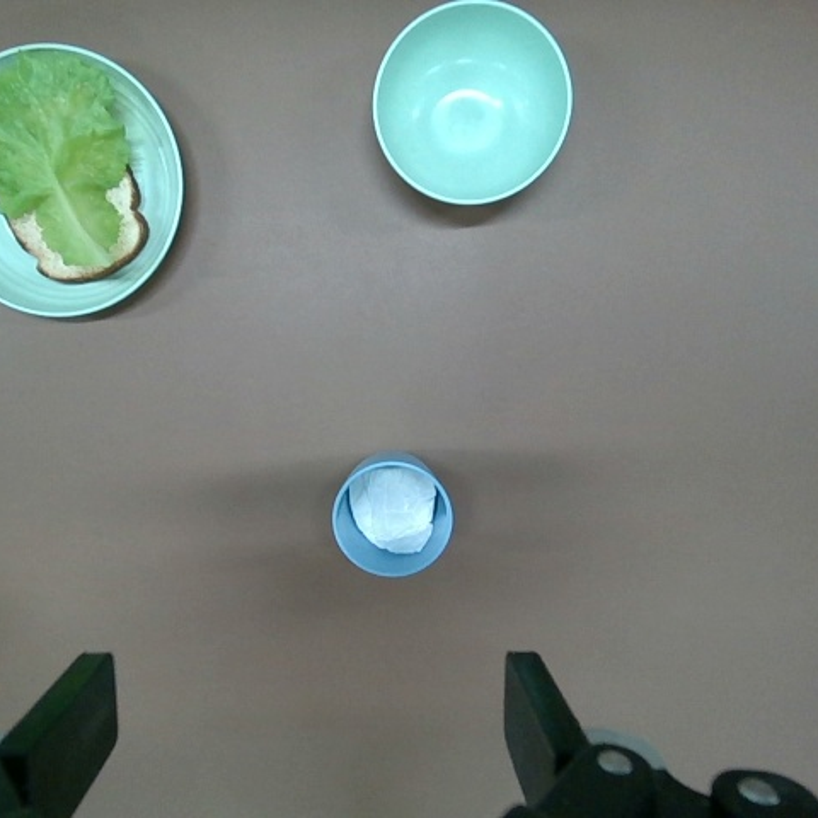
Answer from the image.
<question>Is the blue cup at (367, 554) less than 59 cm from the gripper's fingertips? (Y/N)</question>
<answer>Y</answer>
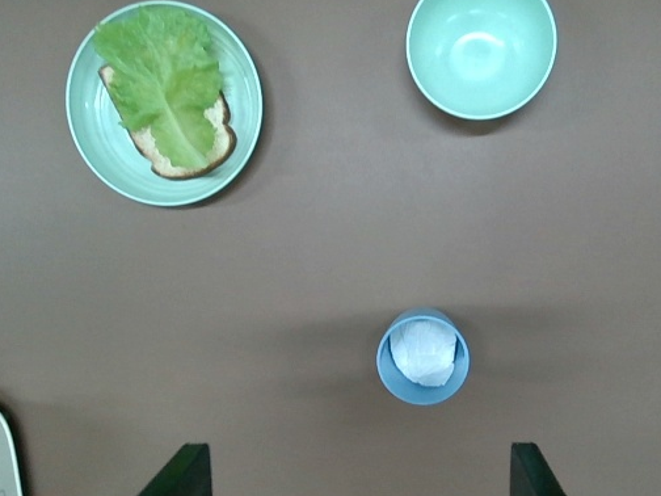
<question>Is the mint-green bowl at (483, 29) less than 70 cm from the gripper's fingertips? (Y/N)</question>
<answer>Y</answer>
